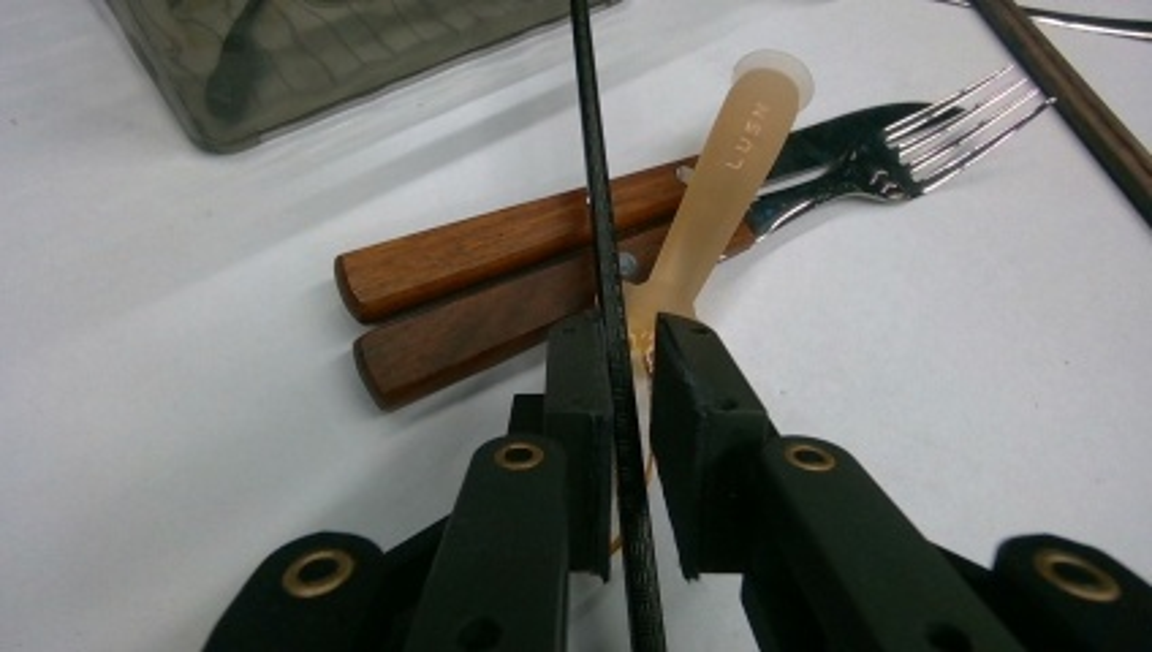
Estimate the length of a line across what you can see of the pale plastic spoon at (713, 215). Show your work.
Actual size: about 1.3 cm
Endpoints: (683, 200), (736, 227)
Size in the image = sqrt((736 - 683)^2 + (227 - 200)^2) = 59 px
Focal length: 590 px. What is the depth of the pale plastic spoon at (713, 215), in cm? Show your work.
Distance from the camera = focal length * actual size / size in the image = 590 * 1.3 / 59 = 13.0 cm
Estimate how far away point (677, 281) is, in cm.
11.9
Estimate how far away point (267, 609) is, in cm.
5.2
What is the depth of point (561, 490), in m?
0.064
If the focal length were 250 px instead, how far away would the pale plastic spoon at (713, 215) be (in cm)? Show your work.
Distance from the camera = focal length * actual size / size in the image = 250 * 1.3 / 59 = 5.5 cm
